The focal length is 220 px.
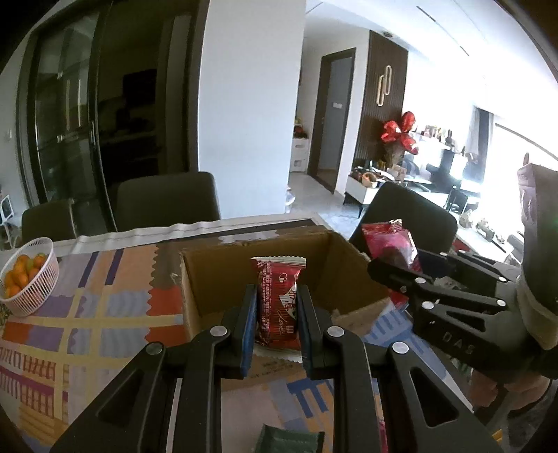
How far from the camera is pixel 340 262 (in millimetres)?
319

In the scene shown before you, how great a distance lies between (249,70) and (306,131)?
2.599m

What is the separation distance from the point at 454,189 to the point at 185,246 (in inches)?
152.47

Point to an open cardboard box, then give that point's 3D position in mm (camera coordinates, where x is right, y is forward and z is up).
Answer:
[335, 275], at (96, 338, -63)

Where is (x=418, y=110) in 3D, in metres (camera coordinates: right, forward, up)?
(1.936, 2.061, 1.723)

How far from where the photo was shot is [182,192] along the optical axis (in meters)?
0.651

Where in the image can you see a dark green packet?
(288,441)

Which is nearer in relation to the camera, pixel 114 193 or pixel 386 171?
pixel 114 193

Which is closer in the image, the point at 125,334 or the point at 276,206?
the point at 125,334

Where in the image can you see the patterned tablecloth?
[87,314]

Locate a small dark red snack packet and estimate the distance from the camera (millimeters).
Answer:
[278,303], 107 millimeters

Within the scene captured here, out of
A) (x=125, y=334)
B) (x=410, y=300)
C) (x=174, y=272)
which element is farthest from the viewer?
(x=174, y=272)

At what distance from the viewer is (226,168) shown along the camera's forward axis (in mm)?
1259

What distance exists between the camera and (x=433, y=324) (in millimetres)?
79

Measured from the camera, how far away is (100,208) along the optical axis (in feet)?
3.836

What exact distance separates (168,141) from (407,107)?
276.7 cm

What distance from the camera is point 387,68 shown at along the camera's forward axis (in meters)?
1.626

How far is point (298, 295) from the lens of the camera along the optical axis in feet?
0.356

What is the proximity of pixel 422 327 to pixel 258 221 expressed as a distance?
56.9cm

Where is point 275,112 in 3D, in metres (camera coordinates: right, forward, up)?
(-0.005, 1.152, 0.759)

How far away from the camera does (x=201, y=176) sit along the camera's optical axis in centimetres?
66.5
